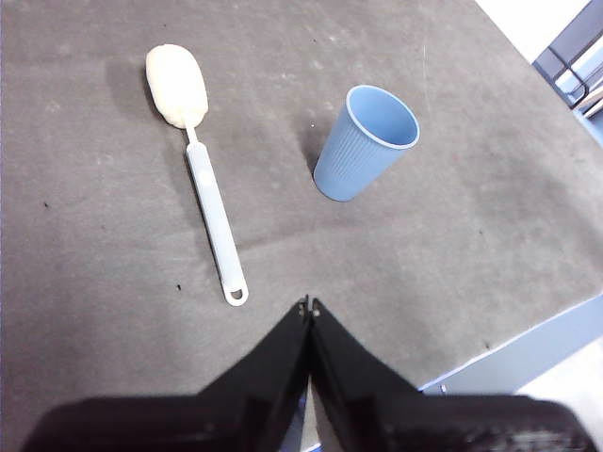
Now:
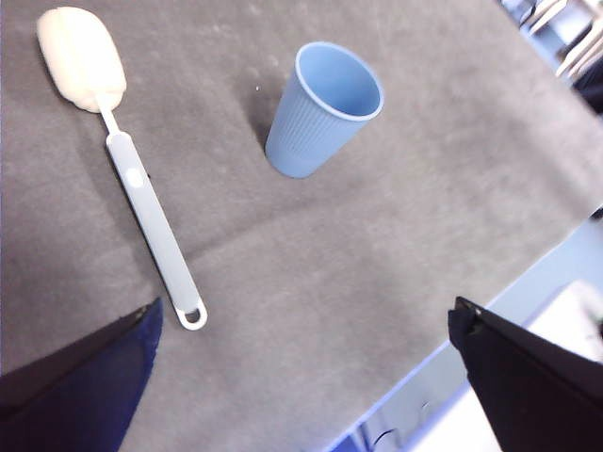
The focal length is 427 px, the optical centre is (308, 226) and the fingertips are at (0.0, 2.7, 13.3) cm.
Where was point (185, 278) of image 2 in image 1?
[235, 262]
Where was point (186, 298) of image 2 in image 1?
[232, 279]
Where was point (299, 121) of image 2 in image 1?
[344, 146]
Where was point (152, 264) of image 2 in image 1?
[209, 248]
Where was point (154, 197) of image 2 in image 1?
[219, 195]
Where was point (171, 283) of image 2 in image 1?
[223, 266]
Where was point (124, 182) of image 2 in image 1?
[196, 181]
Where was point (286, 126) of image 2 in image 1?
[334, 151]
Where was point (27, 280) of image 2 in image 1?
[111, 243]
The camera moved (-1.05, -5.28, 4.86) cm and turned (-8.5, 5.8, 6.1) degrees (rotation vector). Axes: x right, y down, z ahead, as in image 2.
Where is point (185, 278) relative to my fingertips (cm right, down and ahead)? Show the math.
Match in image 1: (235, 262)
Lens distortion: small
Corrected for the turn = (235, 262) rotated by (8.5, -5.8, -6.1) degrees = (191, 209)
Parallax in y = 209 - 278 = -69 px
Pixels from centre = 209 - 226 = -17 px
Depth = (focal length * move down - pixels from centre * move ahead) / parallax = (427 * (-5.28) - (-17) * 4.86) / (-69) = (-2254.56 - (-82.62)) / (-69) = -2171.94 / (-69) = 31.5 cm
Right of the camera = (x - centre x) * depth / focal length = (185 - 308) * 31.5 / 427 = -9.1 cm
Down from the camera = (y - centre y) * depth / focal length = (278 - 226) * 31.5 / 427 = 3.8 cm
From the fingertips = (right, down, depth) - fingertips = (-9.1, 3.8, 31.5) - (0.0, 2.7, 13.3) = (-9.1, 1.1, 18.2) cm
Would closing now pinch that exact spot? no
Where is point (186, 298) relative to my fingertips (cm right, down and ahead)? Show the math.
Match in image 1: (232, 279)
Lens distortion: small
Corrected for the turn = (232, 279) rotated by (8.5, -5.8, -6.1) degrees = (190, 226)
Parallax in y = 226 - 298 = -72 px
Pixels from centre = 226 - 226 = 0 px
Depth = (focal length * move down - pixels from centre * move ahead) / parallax = (427 * (-5.28) - 0 * 4.86) / (-72) = (-2254.56 - 0) / (-72) = -2254.56 / (-72) = 31.3 cm
Right of the camera = (x - centre x) * depth / focal length = (186 - 308) * 31.3 / 427 = -8.9 cm
Down from the camera = (y - centre y) * depth / focal length = (298 - 226) * 31.3 / 427 = 5.3 cm
From the fingertips = (right, down, depth) - fingertips = (-8.9, 5.3, 31.3) - (0.0, 2.7, 13.3) = (-8.9, 2.6, 18.0) cm
Would closing now pinch that exact spot? no
